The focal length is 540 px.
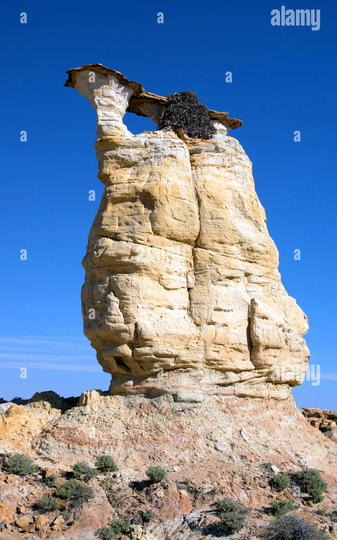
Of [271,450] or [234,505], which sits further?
[271,450]

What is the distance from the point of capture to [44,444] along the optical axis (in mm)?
12506

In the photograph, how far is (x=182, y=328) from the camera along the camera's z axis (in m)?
13.3

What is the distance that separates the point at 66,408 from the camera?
14.3 m

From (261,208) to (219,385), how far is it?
19.1 feet

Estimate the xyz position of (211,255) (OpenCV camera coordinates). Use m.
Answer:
(1.17, -0.39, 14.45)

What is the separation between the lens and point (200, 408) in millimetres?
12934

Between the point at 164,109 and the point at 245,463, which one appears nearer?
the point at 245,463

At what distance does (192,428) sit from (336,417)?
10.2 m

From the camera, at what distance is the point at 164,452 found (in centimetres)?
1198

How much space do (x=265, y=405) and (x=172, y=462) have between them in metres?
3.47

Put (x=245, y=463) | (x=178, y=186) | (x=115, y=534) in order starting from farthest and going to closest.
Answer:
(x=178, y=186) > (x=245, y=463) > (x=115, y=534)

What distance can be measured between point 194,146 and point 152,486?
939 cm

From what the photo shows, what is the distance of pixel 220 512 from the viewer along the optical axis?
33.5 ft

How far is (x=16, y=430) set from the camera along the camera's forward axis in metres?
12.8

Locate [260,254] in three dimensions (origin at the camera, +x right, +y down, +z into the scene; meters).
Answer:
(2.62, -0.45, 15.28)

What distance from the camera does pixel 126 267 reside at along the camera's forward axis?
13.5 m

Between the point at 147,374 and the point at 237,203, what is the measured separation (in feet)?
18.2

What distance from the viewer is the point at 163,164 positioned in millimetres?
14394

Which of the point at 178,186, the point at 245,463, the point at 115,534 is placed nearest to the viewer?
the point at 115,534

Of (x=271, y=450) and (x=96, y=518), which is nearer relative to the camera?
(x=96, y=518)

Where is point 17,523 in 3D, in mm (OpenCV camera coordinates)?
(-2883, 4848, 10146)

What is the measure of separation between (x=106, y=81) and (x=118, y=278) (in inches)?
239
